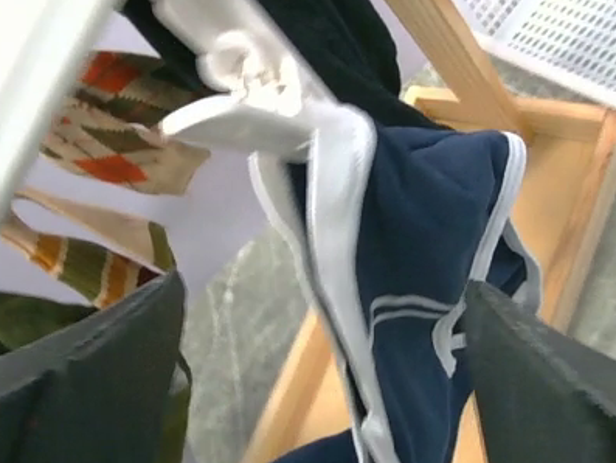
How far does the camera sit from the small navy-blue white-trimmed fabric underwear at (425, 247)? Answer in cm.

Relative to the camera, the small navy-blue white-trimmed fabric underwear at (425, 247) sits at a depth of 16.1 cm.

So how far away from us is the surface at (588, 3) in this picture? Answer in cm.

The distance between the camera and the surface at (588, 3) comes out to 63.1 cm.

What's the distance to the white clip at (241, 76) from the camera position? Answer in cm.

The distance between the lens and the white clip at (241, 76) is 12.4 cm.

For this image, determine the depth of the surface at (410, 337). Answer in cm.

The camera is separated from the surface at (410, 337) by 17.1 cm.

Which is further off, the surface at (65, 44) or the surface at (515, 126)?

Between the surface at (65, 44) and the surface at (515, 126), the one lying at greater depth is the surface at (515, 126).

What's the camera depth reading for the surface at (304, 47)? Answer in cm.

From the lens, the surface at (304, 47) is about 32.8 cm away.

